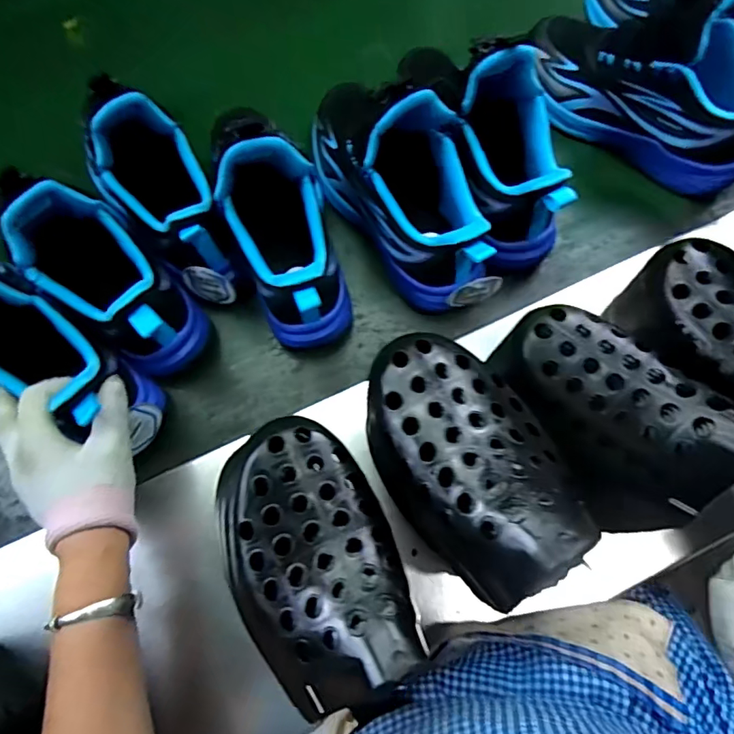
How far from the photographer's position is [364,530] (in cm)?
26.3

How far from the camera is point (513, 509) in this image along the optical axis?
8.97 inches

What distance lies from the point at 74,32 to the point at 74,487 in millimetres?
536

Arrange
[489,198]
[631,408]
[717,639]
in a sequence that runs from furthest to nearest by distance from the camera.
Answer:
1. [717,639]
2. [489,198]
3. [631,408]

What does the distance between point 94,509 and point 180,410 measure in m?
0.155

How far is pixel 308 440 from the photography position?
0.278 meters

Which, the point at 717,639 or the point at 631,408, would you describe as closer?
the point at 631,408

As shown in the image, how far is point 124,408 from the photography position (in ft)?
1.237

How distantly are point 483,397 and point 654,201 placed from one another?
0.386 meters

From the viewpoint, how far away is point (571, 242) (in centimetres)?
50.4

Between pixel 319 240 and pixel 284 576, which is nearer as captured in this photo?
pixel 284 576

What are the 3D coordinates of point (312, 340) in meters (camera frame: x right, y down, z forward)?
(-0.048, -0.023, 0.446)

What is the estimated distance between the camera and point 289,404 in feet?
1.487

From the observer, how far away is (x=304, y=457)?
27.4cm

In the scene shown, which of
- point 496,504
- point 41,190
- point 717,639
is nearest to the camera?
point 496,504

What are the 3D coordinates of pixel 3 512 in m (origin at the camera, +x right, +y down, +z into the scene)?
(-0.318, 0.127, 0.444)

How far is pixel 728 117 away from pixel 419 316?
0.309 meters

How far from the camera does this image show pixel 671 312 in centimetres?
33.2

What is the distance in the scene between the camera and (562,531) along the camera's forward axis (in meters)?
0.215

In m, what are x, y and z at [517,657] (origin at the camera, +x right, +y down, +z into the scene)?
(0.100, 0.194, 0.339)

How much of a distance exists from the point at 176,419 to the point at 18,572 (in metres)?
0.175

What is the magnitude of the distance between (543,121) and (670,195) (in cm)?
19.4

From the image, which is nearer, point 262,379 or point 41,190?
point 41,190
